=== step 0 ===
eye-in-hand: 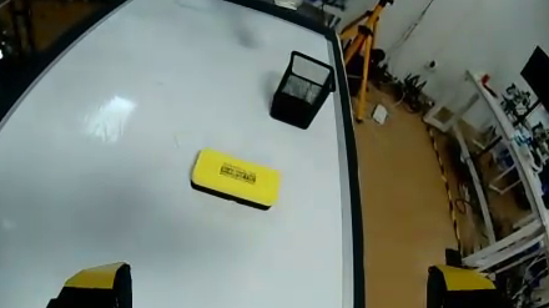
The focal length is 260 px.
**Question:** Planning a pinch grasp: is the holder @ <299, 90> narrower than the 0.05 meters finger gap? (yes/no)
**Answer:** no

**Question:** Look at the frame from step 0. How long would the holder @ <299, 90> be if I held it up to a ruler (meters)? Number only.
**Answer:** 0.119

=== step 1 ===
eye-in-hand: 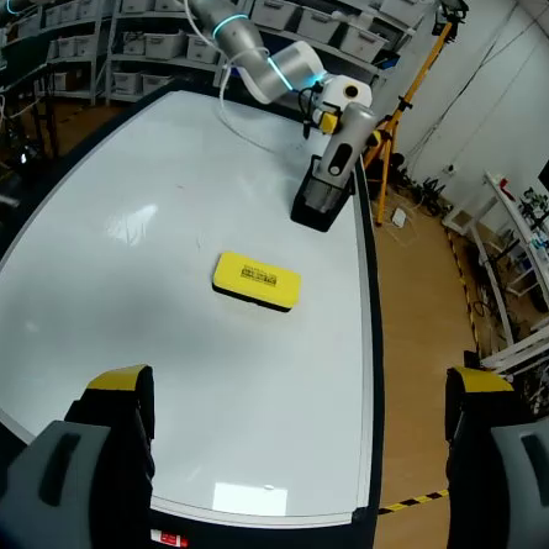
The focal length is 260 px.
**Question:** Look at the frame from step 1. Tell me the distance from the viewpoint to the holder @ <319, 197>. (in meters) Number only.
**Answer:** 0.402

